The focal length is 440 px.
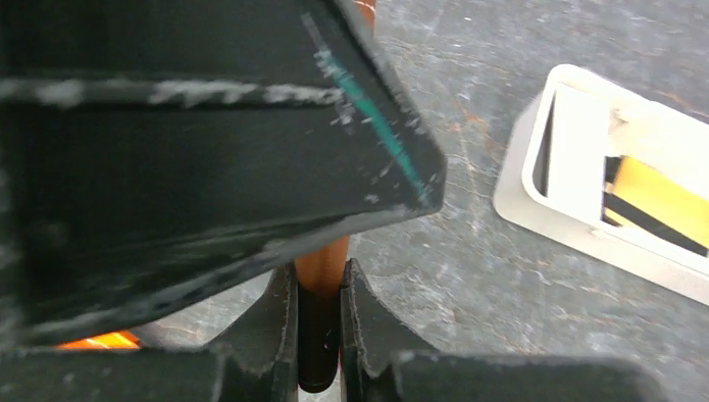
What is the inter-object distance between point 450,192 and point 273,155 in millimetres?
268

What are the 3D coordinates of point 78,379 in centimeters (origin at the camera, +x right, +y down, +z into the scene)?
(-2.1, 1.3, 3.1)

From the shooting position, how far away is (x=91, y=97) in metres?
0.049

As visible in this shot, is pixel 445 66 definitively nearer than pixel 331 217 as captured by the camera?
No

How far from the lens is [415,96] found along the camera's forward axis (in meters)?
0.336

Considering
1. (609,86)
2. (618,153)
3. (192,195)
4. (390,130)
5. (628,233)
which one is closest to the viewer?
(192,195)

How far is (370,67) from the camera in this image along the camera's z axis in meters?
0.074

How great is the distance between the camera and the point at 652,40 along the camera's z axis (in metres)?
0.396

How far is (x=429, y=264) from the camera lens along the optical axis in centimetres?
30.5

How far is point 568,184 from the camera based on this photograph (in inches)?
10.98

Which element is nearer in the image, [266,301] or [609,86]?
[266,301]

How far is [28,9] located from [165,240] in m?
0.030

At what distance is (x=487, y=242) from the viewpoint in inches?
12.53

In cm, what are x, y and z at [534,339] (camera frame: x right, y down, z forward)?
(12.3, 9.5, 30.7)

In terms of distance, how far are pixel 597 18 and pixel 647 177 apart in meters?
0.145

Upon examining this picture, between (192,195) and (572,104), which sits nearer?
(192,195)

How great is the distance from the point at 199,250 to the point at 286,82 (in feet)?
0.090

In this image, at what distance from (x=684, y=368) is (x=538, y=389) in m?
0.382

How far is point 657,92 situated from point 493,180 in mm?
174

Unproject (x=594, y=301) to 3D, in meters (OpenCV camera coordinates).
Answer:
(0.172, 0.072, 0.323)

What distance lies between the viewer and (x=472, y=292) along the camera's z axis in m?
0.307

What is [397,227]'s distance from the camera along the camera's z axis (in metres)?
0.308

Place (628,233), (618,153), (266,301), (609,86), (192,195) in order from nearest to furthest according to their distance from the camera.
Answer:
(192,195), (266,301), (628,233), (609,86), (618,153)
